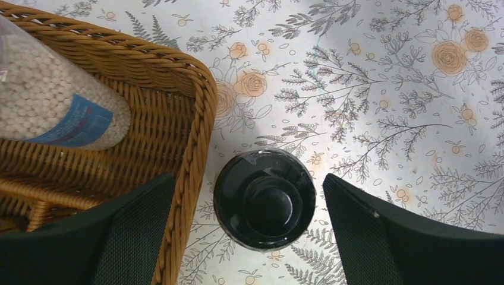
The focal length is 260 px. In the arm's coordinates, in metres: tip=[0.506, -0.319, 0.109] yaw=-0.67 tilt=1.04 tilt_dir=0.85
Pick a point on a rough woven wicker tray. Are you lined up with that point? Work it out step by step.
Rough woven wicker tray: pixel (177, 110)
Going straight down, the gripper lands at: (249, 177)
Offset right in the picture ≈ -0.062 m
Offset up in the picture ≈ 0.066 m
Picture right, in the arm's axes = (cos(yaw), sin(yaw)) = (cos(-0.67), sin(-0.67)) = (0.784, -0.621)
Picture up, in the arm's axes = (-sin(yaw), cos(yaw)) = (0.621, 0.784)
Move = offset right × picture right + offset up × picture up = -0.062 × (0.784, -0.621) + 0.066 × (0.621, 0.784) = (-0.008, 0.090) m
New position = tip + move = (0.506, -0.319) + (-0.008, 0.090) = (0.498, -0.229) m
Length of the move = √((-0.008)² + 0.090²) = 0.090 m
Lined up (within 0.02 m)? 0.090 ≥ 0.02, so no
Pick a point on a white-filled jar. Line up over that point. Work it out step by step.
White-filled jar: pixel (62, 111)
Going straight down, the gripper lands at: (249, 177)
Offset right in the picture ≈ -0.108 m
Offset up in the picture ≈ 0.037 m
Picture right, in the arm's axes = (cos(yaw), sin(yaw)) = (cos(-0.67), sin(-0.67)) = (0.784, -0.621)
Picture up, in the arm's axes = (-sin(yaw), cos(yaw)) = (0.621, 0.784)
Move = offset right × picture right + offset up × picture up = -0.108 × (0.784, -0.621) + 0.037 × (0.621, 0.784) = (-0.062, 0.096) m
New position = tip + move = (0.506, -0.319) + (-0.062, 0.096) = (0.444, -0.223) m
Length of the move = √((-0.062)² + 0.096²) = 0.114 m
Already lined up (within 0.02 m)? 0.114 ≥ 0.02, so no
